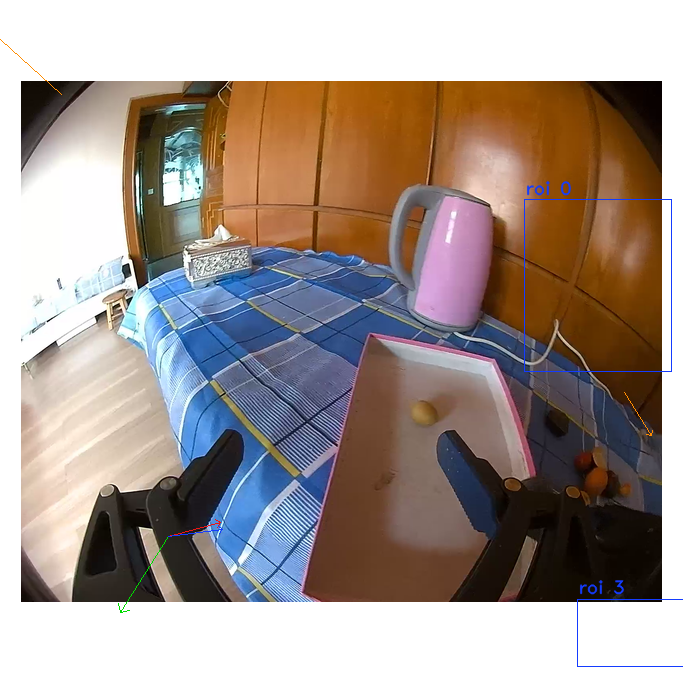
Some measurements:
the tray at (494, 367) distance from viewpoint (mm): 293
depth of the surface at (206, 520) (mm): 64
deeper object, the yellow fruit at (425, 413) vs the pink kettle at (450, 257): pink kettle
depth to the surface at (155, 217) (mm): 2556
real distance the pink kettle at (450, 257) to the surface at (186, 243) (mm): 4298
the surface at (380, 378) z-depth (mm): 300
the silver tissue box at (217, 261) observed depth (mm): 513
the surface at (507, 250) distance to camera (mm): 418
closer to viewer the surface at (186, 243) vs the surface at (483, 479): surface at (483, 479)
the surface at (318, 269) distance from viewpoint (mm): 635
